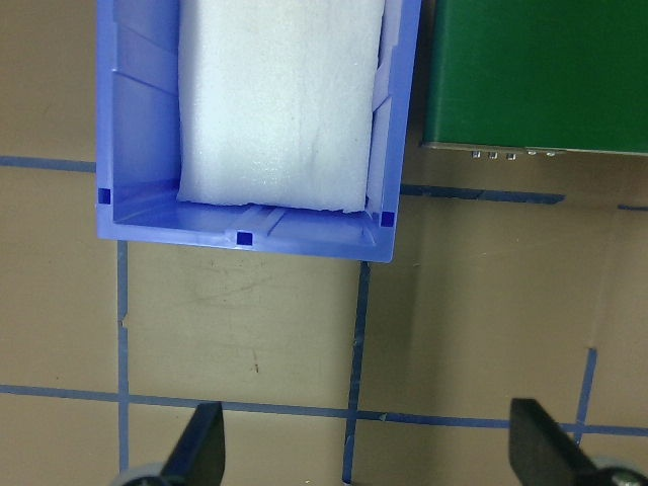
Depth of the spot at (300, 45) from the viewer?
Options: 15.5 inches | 61.7 inches | 7.8 inches | 31.0 inches
Answer:
15.5 inches
How far does the spot at (430, 81) lie from the point of view of this shot?
Options: 14.7 inches | 6.6 inches | 9.8 inches
Answer:
14.7 inches
What's the z-distance of the spot at (120, 106) from the camera?
Options: 17.9 inches | 8.6 inches | 12.4 inches | 25.8 inches
Answer:
12.4 inches
Of the spot at (338, 239) and the spot at (268, 343), which has the smaller depth?
Options: the spot at (338, 239) | the spot at (268, 343)
Answer:
the spot at (338, 239)
Checking: how far is the spot at (391, 183) from my camera right now?
Options: 8.4 inches | 12.4 inches | 5.7 inches | 3.9 inches
Answer:
12.4 inches
Tell me how far it is between the spot at (63, 460) and the spot at (391, 183).
Options: 18.4 inches | 9.8 inches
Answer:
18.4 inches
